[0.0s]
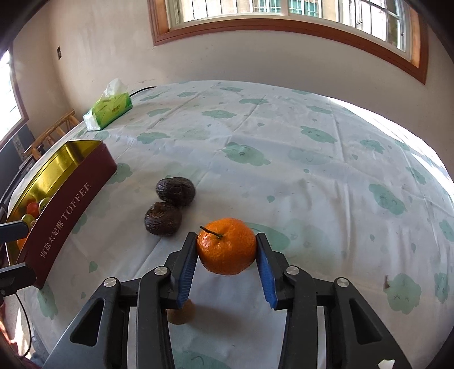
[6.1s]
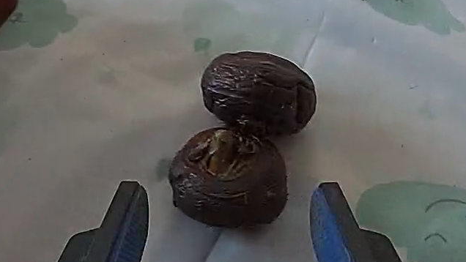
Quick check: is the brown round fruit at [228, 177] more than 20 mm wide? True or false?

True

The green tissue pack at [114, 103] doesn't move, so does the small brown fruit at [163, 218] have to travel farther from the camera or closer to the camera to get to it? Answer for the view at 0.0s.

Farther

